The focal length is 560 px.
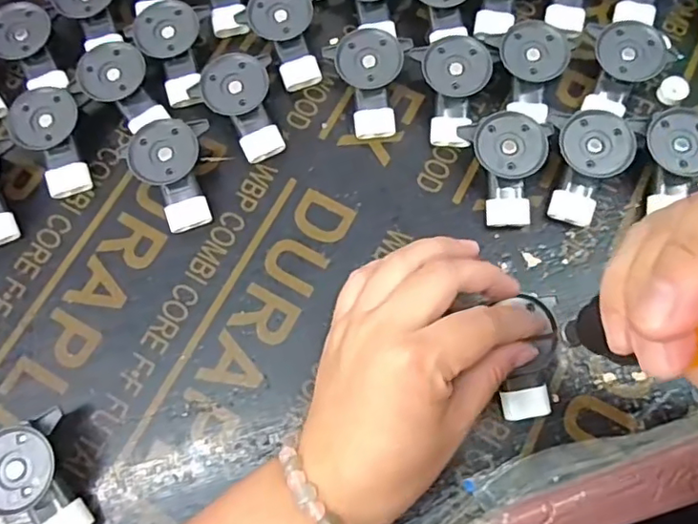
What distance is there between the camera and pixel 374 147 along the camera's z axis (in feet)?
1.215

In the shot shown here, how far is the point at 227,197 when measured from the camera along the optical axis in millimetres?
368

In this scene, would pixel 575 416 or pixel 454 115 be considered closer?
pixel 575 416

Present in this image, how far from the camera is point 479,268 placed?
10.81 inches

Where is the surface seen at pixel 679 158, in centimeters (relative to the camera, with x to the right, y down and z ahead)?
(19.6, -6.1, 32.8)

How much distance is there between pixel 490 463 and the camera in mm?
317

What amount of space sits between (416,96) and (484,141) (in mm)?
67

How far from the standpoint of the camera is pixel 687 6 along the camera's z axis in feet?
1.254

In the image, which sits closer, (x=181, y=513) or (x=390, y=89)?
(x=181, y=513)

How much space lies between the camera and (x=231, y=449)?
326 mm

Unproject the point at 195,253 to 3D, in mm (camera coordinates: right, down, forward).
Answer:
(-97, -6, 357)

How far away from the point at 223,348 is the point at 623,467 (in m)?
0.233

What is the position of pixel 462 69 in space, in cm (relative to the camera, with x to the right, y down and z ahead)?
(7.3, -12.3, 35.4)

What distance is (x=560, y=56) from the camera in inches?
13.76

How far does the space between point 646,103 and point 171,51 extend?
31.8cm

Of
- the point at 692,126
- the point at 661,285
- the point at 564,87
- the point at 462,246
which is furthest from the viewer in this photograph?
the point at 564,87

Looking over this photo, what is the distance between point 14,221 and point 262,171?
0.519ft

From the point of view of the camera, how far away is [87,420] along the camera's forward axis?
13.19 inches

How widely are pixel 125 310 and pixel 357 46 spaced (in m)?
0.221

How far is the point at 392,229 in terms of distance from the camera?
356 mm

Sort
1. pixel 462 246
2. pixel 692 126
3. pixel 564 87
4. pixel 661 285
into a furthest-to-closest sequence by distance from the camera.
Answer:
pixel 564 87, pixel 692 126, pixel 462 246, pixel 661 285

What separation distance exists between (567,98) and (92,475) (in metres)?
0.374
